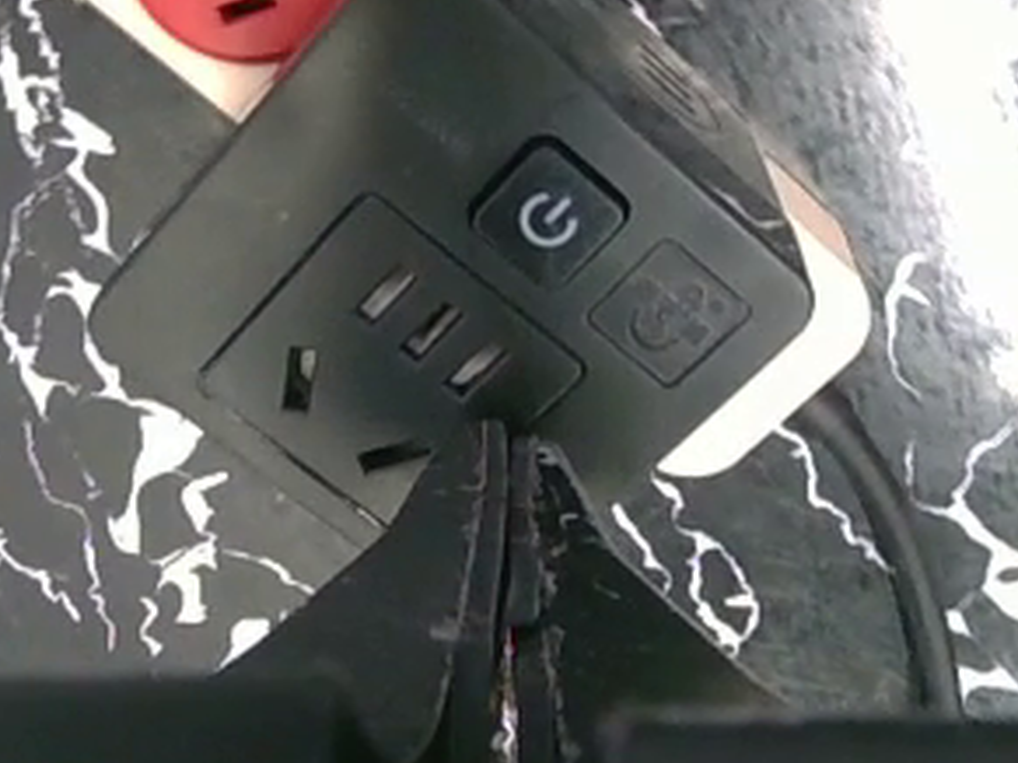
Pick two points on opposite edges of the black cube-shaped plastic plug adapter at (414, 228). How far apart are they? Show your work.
Real size: about 5.7 cm
Opposite edges: (270, 93), (660, 460)
Apparent size = sqrt((660 - 270)^2 + (460 - 93)^2) = 536 px
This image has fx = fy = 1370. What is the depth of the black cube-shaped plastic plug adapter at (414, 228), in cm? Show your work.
Depth = focal length * real size / apparent size = 1370 * 5.7 / 536 = 14.6 cm
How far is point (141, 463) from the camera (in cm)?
25.9
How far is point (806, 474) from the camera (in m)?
0.256
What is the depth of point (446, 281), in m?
0.143
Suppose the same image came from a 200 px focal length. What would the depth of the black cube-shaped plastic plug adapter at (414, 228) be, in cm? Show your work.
Depth = focal length * real size / apparent size = 200 * 5.7 / 536 = 2.1 cm
